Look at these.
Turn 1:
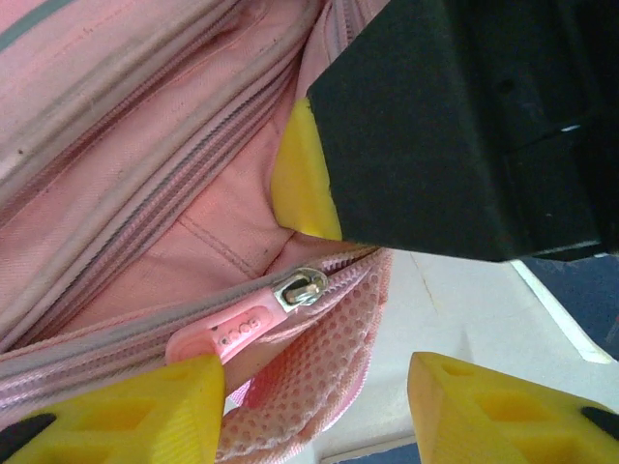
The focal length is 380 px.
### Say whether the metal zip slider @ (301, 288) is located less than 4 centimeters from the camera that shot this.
no

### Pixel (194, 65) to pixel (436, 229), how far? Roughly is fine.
9 centimeters

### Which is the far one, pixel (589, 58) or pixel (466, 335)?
pixel (466, 335)

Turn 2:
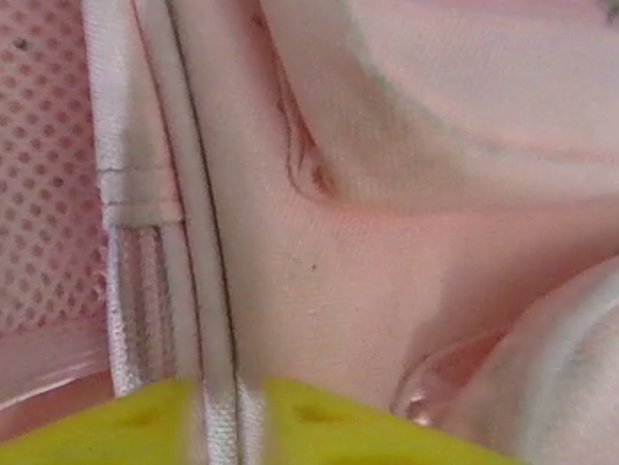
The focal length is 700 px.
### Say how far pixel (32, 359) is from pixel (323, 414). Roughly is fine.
4 centimeters

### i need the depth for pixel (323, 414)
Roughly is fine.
8 centimeters

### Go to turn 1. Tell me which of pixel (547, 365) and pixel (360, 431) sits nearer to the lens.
pixel (360, 431)

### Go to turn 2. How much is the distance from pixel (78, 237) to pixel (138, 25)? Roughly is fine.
3 centimeters

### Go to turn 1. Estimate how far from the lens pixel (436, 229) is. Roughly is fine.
7 centimeters

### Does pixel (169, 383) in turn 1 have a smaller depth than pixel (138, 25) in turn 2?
yes

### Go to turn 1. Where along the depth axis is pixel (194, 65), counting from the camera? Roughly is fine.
12 centimeters

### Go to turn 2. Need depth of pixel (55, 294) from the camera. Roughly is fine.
10 centimeters

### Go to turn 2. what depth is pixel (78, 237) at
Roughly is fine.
10 centimeters

